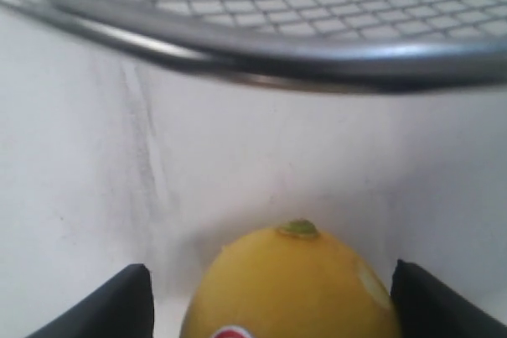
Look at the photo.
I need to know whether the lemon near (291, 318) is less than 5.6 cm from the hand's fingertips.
yes

